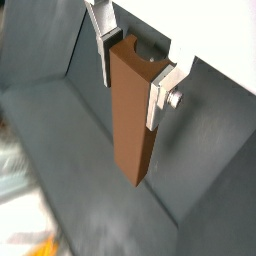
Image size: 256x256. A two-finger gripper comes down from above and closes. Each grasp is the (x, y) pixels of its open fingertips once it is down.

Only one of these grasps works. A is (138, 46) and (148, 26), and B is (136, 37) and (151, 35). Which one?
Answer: A

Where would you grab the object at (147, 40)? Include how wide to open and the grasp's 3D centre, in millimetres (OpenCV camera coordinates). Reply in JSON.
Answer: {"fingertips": [[143, 48], [150, 30]], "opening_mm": 31, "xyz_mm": [49, -148, 346]}

